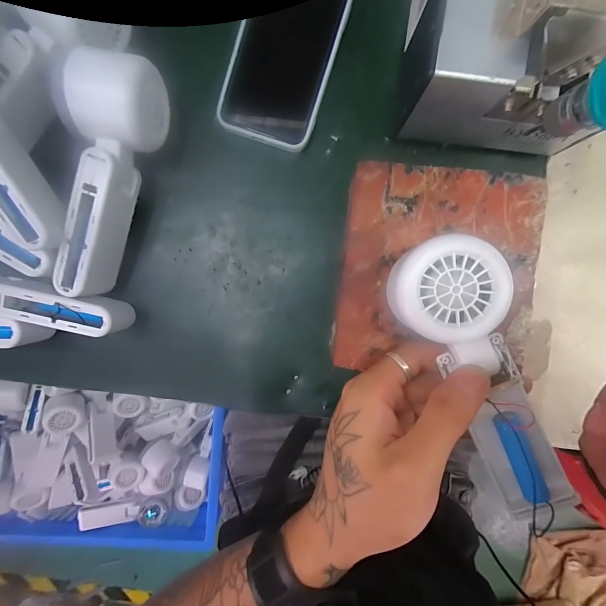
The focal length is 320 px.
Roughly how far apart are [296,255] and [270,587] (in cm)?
22.2

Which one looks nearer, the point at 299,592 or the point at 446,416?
the point at 446,416

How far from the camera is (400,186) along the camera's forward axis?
0.709ft

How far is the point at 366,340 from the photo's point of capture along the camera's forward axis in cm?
22.2

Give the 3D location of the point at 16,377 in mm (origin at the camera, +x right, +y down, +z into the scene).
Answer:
(-231, 60, 256)

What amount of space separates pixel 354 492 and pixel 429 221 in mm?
174

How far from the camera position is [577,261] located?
0.254 m

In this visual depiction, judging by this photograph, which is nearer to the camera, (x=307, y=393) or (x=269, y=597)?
(x=269, y=597)

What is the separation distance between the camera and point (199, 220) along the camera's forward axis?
10.12 inches

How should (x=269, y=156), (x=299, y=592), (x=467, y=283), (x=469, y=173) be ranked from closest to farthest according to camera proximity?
(x=467, y=283) → (x=299, y=592) → (x=469, y=173) → (x=269, y=156)

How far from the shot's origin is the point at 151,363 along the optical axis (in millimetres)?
259

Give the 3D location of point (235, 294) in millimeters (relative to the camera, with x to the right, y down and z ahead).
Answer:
(-55, -7, 261)

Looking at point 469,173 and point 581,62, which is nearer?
point 581,62

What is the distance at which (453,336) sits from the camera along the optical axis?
16.6 cm

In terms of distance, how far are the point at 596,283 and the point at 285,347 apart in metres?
0.254

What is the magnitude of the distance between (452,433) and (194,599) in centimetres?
21.8

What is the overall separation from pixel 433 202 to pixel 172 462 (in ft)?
2.106

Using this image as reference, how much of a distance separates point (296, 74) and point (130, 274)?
0.719ft

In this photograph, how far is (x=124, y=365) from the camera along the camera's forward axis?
0.831 feet

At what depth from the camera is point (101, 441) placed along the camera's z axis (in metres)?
0.554

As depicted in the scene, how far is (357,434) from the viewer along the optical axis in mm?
176

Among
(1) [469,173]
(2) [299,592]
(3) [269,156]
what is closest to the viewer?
(2) [299,592]

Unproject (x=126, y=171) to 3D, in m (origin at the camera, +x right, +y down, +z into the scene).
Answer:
(-0.129, -0.096, 0.233)
